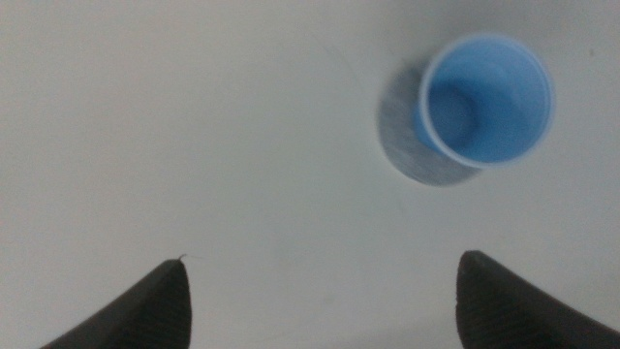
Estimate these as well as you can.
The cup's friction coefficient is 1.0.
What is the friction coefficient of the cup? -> The cup's friction coefficient is 1.0.
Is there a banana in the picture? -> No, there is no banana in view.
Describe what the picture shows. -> A blue cup sits on a flat, round grey shape on a pale surface, with two dark gripper fingers at the bottom edge.
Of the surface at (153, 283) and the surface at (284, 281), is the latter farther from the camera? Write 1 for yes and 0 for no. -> 1
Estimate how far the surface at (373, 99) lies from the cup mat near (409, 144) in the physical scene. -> about 0.041 m
